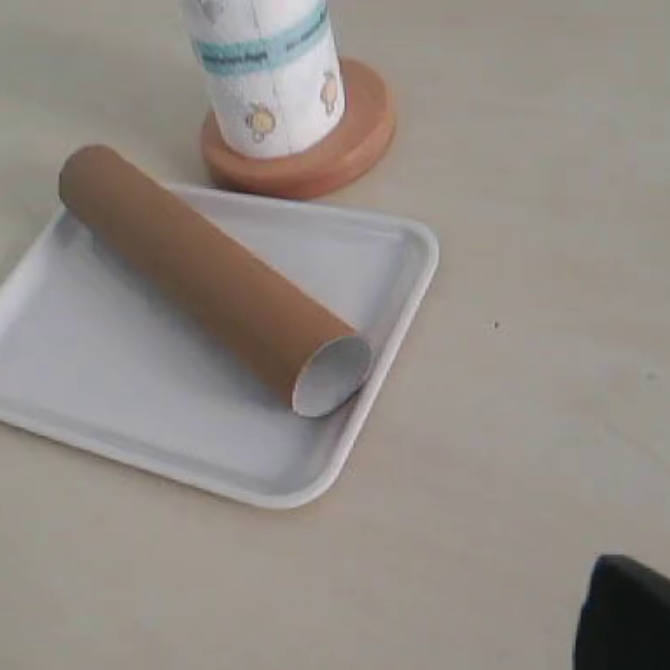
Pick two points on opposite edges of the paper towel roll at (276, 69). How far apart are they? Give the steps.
Actual size ≈ 7.9 cm
Endpoints: (207, 83), (336, 58)
Apparent size = √((336 − 207)² + (83 − 58)²) = 131 px
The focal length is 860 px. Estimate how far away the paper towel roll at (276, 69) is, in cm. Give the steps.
Depth = focal length × actual size / apparent size = 860 × 7.9 / 131 = 51.9 cm
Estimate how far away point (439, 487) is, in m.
0.401
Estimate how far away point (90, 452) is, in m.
0.467
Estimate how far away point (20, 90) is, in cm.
71.7
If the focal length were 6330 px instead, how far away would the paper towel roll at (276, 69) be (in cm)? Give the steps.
Depth = focal length × actual size / apparent size = 6330 × 7.9 / 131 = 381.7 cm
